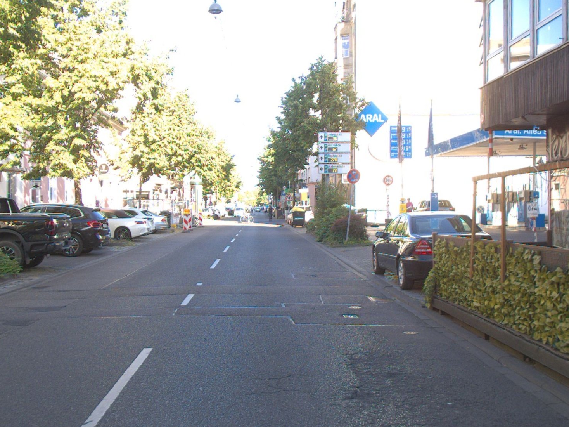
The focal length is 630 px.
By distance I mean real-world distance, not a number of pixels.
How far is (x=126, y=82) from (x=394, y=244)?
13.4m

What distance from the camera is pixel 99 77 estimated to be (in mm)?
21123

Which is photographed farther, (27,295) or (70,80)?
(70,80)

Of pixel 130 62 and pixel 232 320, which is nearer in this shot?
pixel 232 320

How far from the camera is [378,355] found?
22.3 feet

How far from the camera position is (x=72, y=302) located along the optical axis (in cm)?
1064

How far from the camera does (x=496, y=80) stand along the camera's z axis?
17.0m

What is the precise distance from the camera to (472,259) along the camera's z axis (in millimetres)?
8309

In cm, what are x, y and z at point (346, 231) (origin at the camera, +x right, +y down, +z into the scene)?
(250, 71, 2532)

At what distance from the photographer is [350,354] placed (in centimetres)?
670

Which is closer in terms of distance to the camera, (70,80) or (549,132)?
(549,132)

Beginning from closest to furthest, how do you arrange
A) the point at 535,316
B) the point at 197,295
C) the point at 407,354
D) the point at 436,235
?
the point at 535,316 → the point at 407,354 → the point at 436,235 → the point at 197,295

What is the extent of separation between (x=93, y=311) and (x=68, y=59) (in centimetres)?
1585

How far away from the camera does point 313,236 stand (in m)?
31.2

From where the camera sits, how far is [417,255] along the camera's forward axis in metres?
11.6

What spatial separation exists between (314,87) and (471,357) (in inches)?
1211

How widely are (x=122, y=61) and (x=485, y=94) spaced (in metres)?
12.3

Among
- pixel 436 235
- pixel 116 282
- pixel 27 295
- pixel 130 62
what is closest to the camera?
pixel 436 235

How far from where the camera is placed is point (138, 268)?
16299mm

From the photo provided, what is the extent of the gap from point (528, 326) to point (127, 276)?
10230mm

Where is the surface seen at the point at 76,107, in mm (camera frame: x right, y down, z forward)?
(-7999, -3888, 24039)

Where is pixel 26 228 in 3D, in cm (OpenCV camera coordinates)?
(-628, 35, 1521)

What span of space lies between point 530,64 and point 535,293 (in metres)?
9.84
